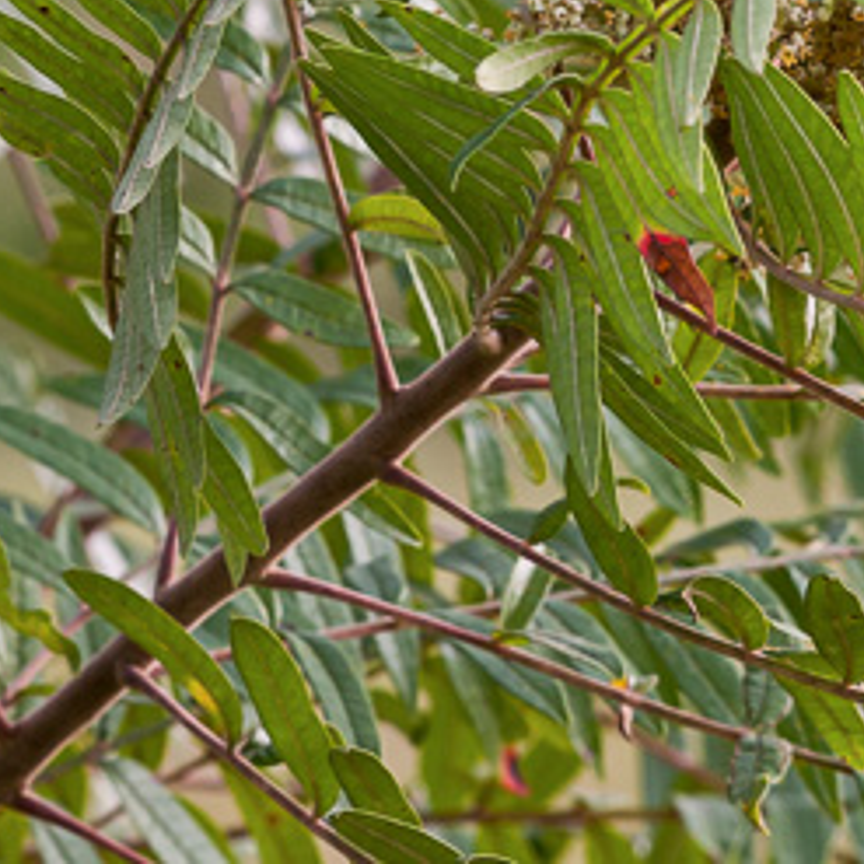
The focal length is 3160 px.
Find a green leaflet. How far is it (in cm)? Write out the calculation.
Pixel: (145, 295)
Edge pixels: (120, 418), (173, 155)
Span in pixels = √((173 - 120)² + (418 - 155)²) = 268 px
Physical span ≈ 3.9 cm
Distance from the camera = focal length · physical span / span in pixels = 3160 · 3.9 / 268 = 46.0 cm
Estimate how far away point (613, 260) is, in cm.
44.1
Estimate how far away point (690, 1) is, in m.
0.429
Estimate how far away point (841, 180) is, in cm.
43.2
